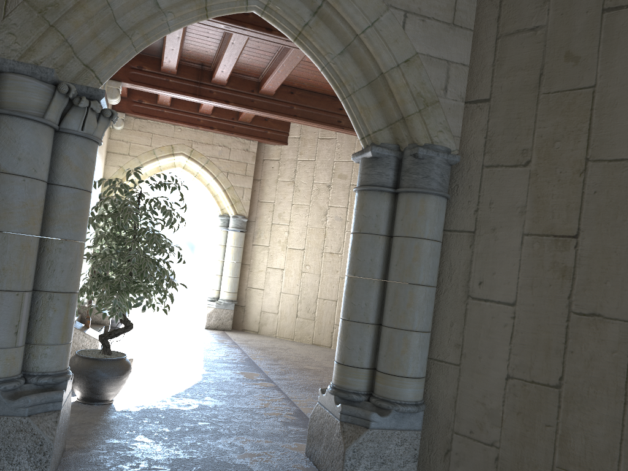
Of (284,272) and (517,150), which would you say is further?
(284,272)

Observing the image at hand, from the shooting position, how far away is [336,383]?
287 cm

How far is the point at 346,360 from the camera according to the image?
2833 millimetres

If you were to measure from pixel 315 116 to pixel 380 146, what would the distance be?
4.31m

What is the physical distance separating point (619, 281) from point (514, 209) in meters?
0.58

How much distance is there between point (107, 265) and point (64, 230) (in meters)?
1.14

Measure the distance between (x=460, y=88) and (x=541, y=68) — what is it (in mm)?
391

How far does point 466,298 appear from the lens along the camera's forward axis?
276 cm

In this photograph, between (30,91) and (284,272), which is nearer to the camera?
(30,91)

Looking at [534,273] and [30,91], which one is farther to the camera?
[534,273]

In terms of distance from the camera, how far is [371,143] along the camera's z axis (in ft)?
9.38

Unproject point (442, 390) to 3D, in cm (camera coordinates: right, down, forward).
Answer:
(66, 67, 280)

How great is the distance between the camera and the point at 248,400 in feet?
13.8

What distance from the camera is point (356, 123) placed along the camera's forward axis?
287cm

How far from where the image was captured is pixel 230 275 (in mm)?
8245

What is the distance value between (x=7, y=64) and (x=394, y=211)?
1.85m

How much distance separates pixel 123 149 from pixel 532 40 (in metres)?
6.39

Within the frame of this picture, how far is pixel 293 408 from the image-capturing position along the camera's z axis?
414 centimetres

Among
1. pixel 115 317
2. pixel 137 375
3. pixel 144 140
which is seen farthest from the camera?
pixel 144 140

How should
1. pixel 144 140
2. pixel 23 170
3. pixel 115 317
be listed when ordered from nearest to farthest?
1. pixel 23 170
2. pixel 115 317
3. pixel 144 140

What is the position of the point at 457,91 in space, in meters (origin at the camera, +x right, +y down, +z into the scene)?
(0.74, -0.87, 2.79)

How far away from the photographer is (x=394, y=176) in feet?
9.29

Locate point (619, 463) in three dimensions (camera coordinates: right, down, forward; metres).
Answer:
(1.25, 0.83, 2.22)
